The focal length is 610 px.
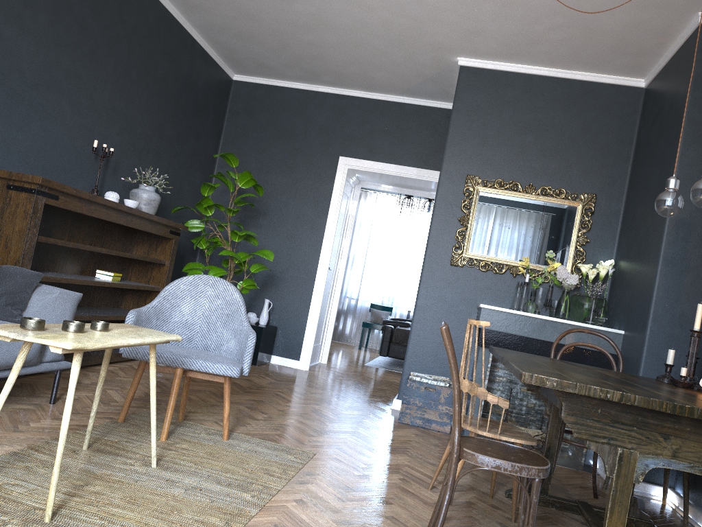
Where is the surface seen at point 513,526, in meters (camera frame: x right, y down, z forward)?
(0.71, 1.10, 2.64)

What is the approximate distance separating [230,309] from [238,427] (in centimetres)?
69

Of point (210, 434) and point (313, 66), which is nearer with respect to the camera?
point (210, 434)

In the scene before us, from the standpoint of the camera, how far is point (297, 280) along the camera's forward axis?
21.1 ft

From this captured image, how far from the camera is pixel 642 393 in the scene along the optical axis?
1.83 metres

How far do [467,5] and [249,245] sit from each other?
3372 millimetres

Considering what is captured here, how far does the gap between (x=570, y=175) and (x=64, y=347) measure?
167 inches

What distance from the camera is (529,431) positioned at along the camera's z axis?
453 centimetres

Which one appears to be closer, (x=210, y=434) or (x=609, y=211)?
(x=210, y=434)

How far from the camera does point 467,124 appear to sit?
5.12m

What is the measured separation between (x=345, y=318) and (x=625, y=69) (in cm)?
697

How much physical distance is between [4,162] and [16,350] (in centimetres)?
155

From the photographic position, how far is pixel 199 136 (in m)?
6.18

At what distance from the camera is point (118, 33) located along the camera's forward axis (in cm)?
459

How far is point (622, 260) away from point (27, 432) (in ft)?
13.4

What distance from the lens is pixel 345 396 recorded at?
5156 millimetres

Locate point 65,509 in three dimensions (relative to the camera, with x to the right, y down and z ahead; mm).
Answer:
(-911, 753, 1939)

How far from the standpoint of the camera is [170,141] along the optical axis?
563cm

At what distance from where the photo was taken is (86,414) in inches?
122

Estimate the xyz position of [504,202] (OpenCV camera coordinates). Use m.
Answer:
(1.27, -0.58, 5.01)

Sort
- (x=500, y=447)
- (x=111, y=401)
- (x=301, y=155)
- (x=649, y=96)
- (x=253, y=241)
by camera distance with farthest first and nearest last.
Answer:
1. (x=301, y=155)
2. (x=253, y=241)
3. (x=649, y=96)
4. (x=111, y=401)
5. (x=500, y=447)

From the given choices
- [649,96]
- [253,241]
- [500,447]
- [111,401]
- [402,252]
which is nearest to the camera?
[500,447]

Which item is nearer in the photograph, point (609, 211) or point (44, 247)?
point (44, 247)
